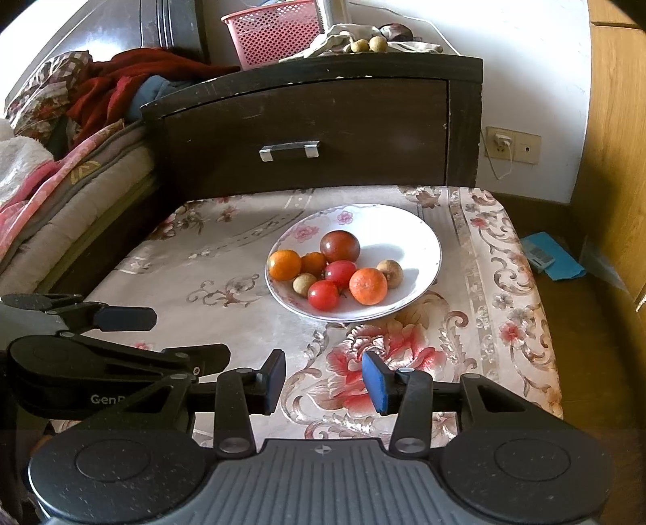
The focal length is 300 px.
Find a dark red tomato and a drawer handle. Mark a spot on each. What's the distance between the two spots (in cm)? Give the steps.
Dark red tomato: at (324, 292), depth ≈ 27.8 cm
Drawer handle: at (290, 150), depth ≈ 40.5 cm
Offset across the image ≈ 20.9 cm
Depth offset = 40.5 - 27.8 = 12.7 cm
Total distance = √(offset across the image² + depth offset²) = √(20.9² + 12.7²) = 24.5 cm
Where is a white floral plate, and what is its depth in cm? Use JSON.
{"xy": [389, 232], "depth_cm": 34.7}
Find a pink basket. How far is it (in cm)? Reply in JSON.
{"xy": [265, 33], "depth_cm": 44.7}
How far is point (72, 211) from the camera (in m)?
0.33
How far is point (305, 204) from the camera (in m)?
0.45
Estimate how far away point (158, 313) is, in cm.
33.7
